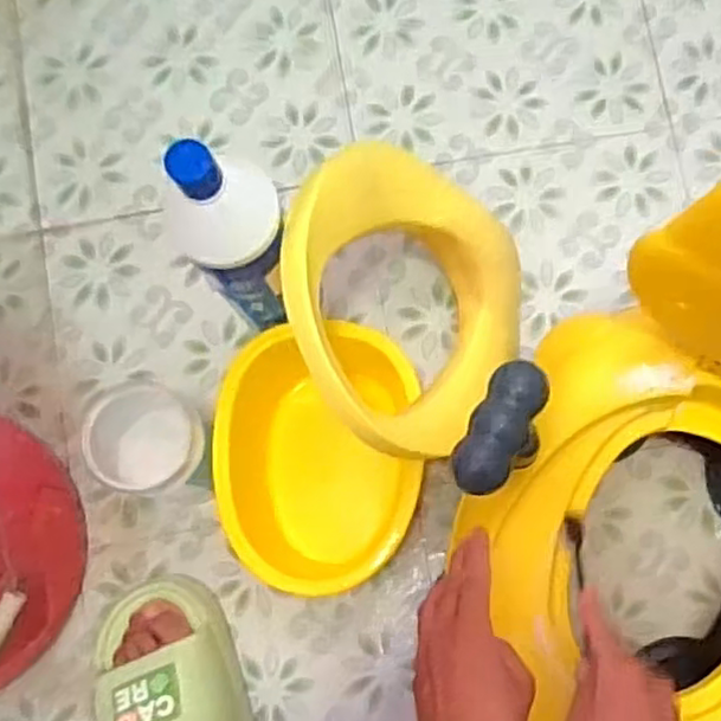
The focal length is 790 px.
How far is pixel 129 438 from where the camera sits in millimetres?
662

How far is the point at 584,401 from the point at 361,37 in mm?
460

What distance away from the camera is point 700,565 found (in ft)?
2.117

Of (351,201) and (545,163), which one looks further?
(545,163)

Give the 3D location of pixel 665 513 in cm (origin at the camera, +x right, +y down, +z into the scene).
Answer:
(27.4, 13.7, 66.3)

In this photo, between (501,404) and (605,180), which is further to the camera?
(605,180)

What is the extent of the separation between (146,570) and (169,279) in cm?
26.7

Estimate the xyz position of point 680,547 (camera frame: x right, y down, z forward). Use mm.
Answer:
(285, 166, 653)

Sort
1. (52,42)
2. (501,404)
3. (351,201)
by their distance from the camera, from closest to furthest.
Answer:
(501,404) < (351,201) < (52,42)

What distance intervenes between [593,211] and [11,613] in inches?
23.09

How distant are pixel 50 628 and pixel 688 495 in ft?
1.872

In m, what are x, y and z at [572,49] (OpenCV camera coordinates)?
(0.209, -0.297, 0.783)

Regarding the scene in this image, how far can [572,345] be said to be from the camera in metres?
0.563

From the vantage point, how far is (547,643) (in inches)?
19.85

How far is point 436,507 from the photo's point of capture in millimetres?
689

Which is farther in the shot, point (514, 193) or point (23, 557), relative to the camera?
point (514, 193)

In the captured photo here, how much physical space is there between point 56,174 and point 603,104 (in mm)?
523

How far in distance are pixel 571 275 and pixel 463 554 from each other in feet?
1.069

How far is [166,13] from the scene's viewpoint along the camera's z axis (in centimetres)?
84.4

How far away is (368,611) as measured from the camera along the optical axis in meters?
0.660

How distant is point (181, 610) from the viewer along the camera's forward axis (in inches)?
26.10

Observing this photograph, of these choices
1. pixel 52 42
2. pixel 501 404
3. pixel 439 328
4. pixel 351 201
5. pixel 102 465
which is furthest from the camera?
pixel 52 42

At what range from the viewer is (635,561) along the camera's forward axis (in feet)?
2.138
